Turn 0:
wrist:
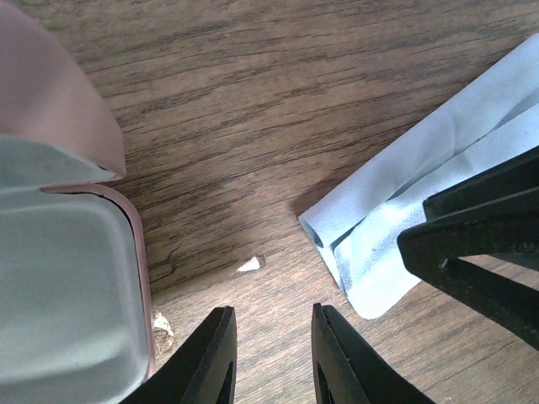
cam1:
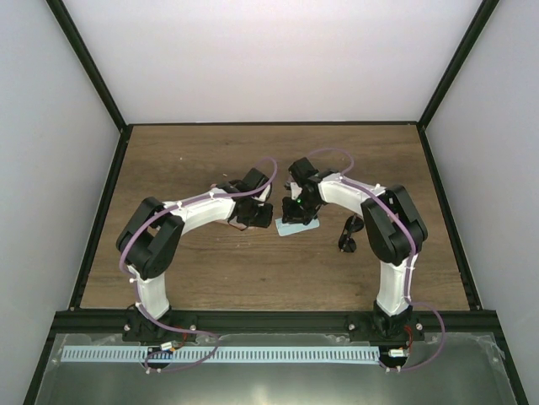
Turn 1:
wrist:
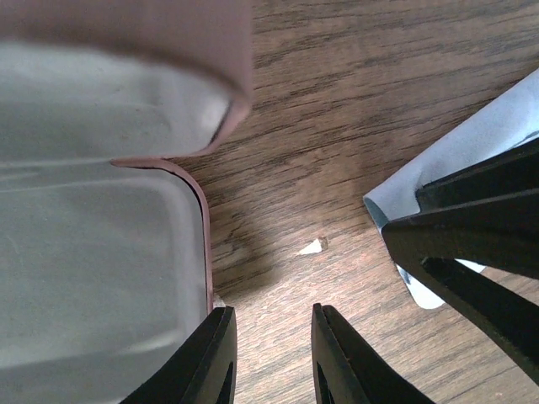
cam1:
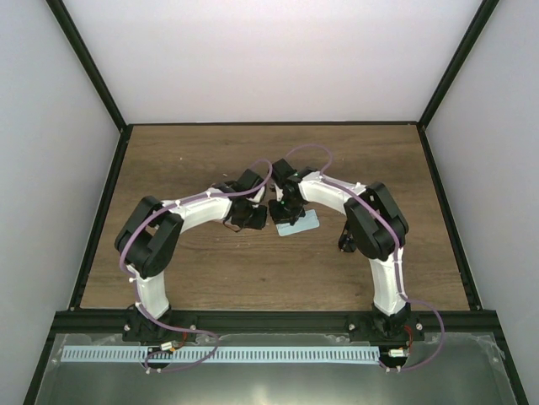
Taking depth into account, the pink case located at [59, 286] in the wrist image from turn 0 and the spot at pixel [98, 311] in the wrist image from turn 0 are 1.4 cm apart.
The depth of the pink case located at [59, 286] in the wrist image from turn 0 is 10.4 cm.
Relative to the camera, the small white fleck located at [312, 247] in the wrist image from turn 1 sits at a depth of 11.5 cm.
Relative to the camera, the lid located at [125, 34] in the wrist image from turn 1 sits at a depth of 9.8 cm.
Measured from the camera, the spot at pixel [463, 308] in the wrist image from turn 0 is 15.8 cm away.
